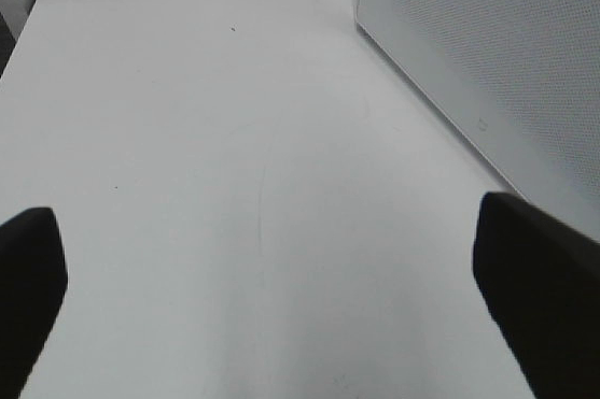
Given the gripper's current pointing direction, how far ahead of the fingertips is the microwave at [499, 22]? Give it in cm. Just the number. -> 25.8
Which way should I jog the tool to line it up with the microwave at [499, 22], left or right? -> right
